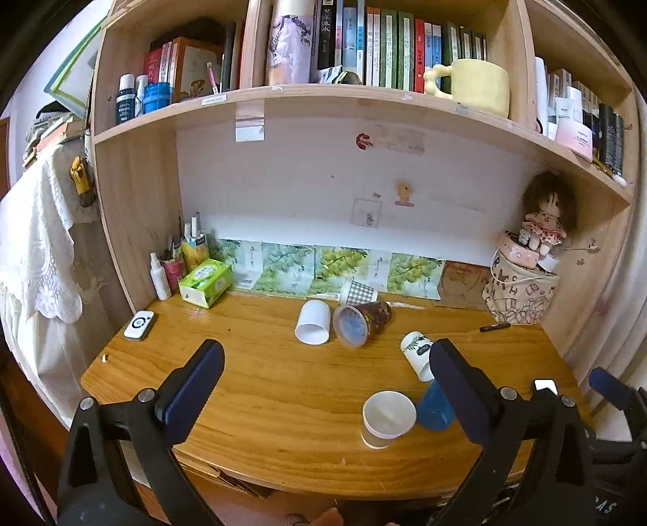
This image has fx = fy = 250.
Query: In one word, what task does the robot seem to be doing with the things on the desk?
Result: Tidying
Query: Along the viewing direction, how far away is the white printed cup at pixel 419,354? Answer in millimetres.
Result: 399 mm from the camera.
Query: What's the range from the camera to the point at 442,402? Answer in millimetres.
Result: Around 315 mm.
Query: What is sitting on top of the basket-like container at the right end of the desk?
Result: A doll with brown hair
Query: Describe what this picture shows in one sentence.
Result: Two black gripper arms reach toward a curved wooden desk with several cups scattered on it, beneath a shelf holding books, bottles and a yellow mug.
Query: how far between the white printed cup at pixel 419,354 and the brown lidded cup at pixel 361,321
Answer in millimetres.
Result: I get 137 mm.
